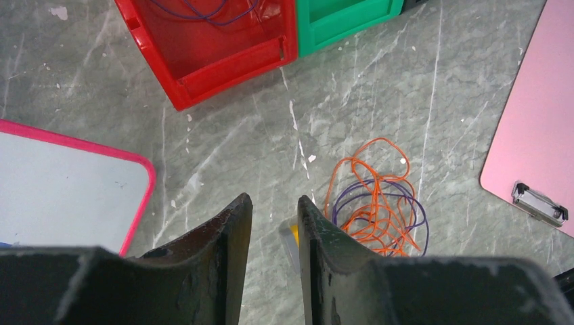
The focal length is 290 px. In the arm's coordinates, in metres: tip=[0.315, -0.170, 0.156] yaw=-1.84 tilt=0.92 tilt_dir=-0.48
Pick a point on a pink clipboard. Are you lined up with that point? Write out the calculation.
Pink clipboard: pixel (531, 154)
Spot straight below the gripper: (241, 181)
Error right in the image ≈ 0.383 m
Error up in the image ≈ 0.034 m
Image right, in the arm's axes = (cos(yaw), sin(yaw)) = (cos(-1.84), sin(-1.84)) = (-0.266, -0.964)
Image up, in the arm's axes = (-sin(yaw), cos(yaw)) = (0.964, -0.266)
Move = error right × image right + error up × image up = 0.383 × (-0.266, -0.964) + 0.034 × (0.964, -0.266) = (-0.069, -0.378) m
Goal = tip + move = (0.315, -0.170) + (-0.069, -0.378) = (0.246, -0.548) m
Length of the move = √((-0.069)² + (-0.378)²) = 0.384 m
Lined up (within 0.02 m)? 0.384 ≥ 0.02, so no
